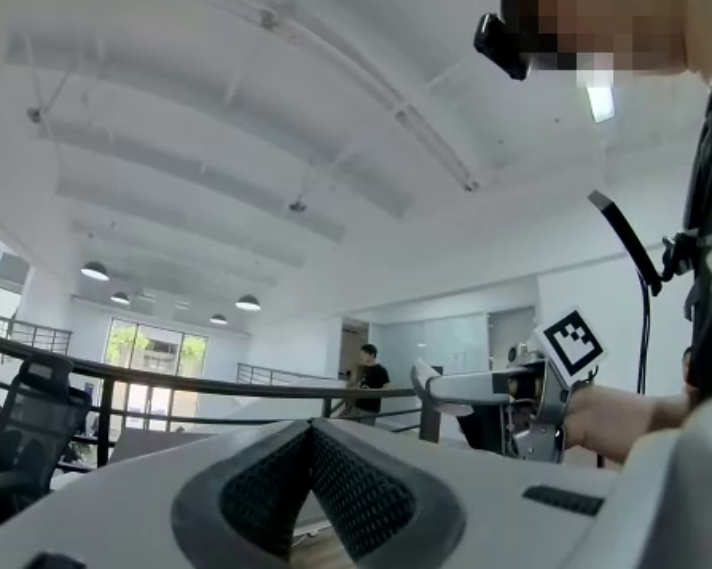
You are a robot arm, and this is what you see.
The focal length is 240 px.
**How far back from the lens is point column 504, row 115 in metres?**
2.16 meters

**Give the depth of point column 145, row 439 relative to the camera. Measure in metres.**
0.63 meters

**Is point column 400, row 330 nearer to the point the photo was taken from than point column 405, row 239?**
no

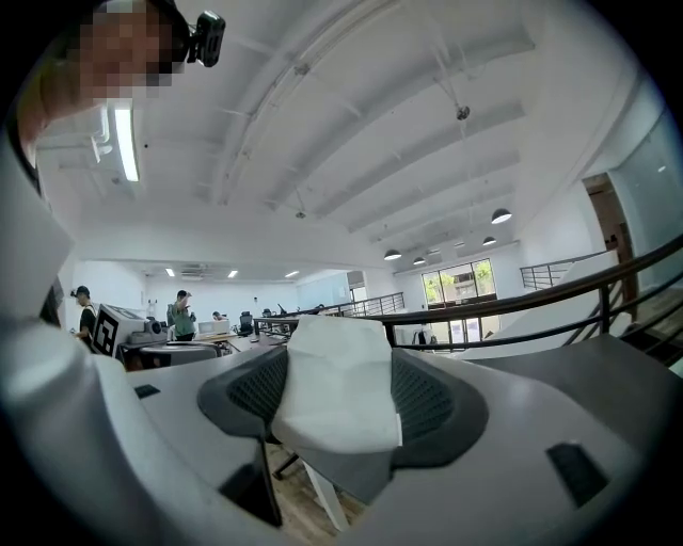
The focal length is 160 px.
**How far back from the lens is point column 280, row 170 in metres?**
2.87 meters

**Give the depth of point column 458, row 310 relative to the camera. Measure in metres.**
0.76 meters

**Is point column 307, row 208 nearer to the point the photo was taken from than point column 340, row 278?**
yes

